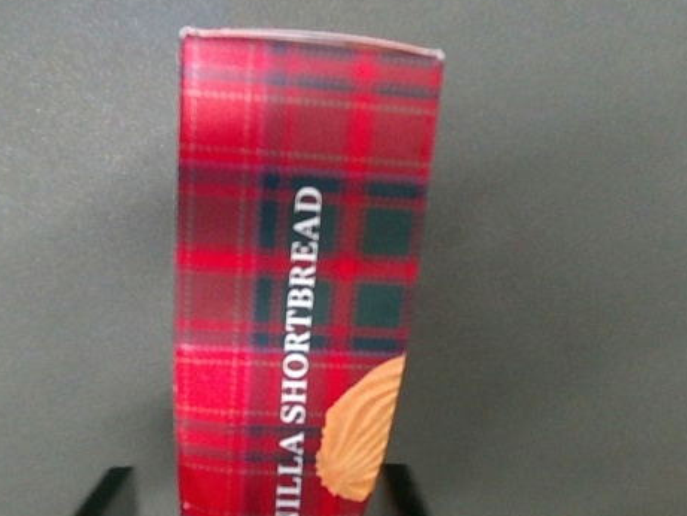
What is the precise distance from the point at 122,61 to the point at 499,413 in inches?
6.98

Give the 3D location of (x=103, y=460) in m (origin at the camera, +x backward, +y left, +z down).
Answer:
(-0.196, 0.086, 0.072)

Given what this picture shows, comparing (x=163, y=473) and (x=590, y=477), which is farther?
(x=590, y=477)

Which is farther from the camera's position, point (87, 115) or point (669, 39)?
point (669, 39)

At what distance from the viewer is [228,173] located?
9.2 centimetres

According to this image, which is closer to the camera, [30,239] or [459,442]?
[30,239]

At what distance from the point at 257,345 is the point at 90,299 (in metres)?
0.113

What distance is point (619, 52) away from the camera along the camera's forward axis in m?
0.200

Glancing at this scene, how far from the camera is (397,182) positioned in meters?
0.097

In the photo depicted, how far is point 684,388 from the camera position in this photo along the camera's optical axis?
0.746 feet

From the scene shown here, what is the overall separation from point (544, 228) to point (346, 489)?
13.5 centimetres

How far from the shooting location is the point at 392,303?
10.1 centimetres

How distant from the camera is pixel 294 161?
3.66 inches

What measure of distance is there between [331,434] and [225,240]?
0.039 metres

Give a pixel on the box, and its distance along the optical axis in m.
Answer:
[301, 272], 0.097 m

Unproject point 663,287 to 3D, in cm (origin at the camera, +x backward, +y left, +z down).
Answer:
(-21.8, -11.5, 1.1)

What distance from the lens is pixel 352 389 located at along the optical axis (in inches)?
3.98

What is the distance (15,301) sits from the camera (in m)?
0.182
